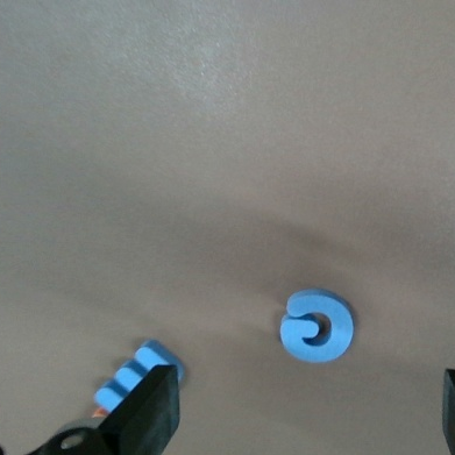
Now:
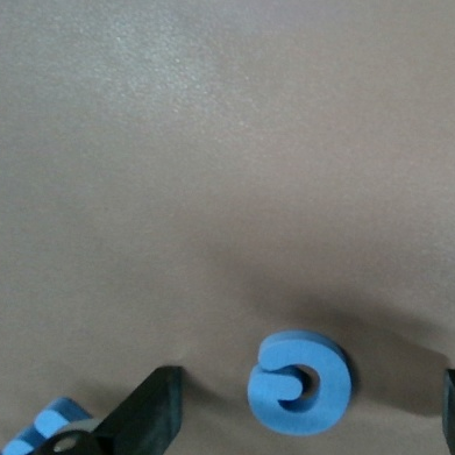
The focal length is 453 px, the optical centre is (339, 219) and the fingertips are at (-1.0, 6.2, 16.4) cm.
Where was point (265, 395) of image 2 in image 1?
[293, 334]
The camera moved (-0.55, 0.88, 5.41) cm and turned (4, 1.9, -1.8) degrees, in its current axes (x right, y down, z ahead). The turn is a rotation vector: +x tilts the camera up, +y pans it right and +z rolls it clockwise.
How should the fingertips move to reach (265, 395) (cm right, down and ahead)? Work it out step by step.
Same point in image 1: (293, 334)
Lens distortion: small
Corrected for the turn = (293, 334) rotated by (-4, -1.9, 1.8) degrees = (272, 367)
Parallax in y = 367 − 395 = -28 px
Pixels from centre = 367 − 219 = 148 px
Depth = (focal length × move down − pixels from centre × move ahead) / parallax = (453 × 0.88 − 148 × 5.41) / (-28) = (398.64 − 800.68) / (-28) = -402.04 / (-28) = 14.4 cm
Right of the camera = (x − centre x) × depth / focal length = (265 − 339) × 14.4 / 453 = -2.4 cm
Down from the camera = (y − centre y) × depth / focal length = (395 − 219) × 14.4 / 453 = 5.6 cm
Offset = (right, down, depth) − fingertips = (-2.4, 5.6, 14.4) − (-1.0, 6.2, 16.4) = (-1.4, -0.6, -2.0) cm
Between the fingers? yes
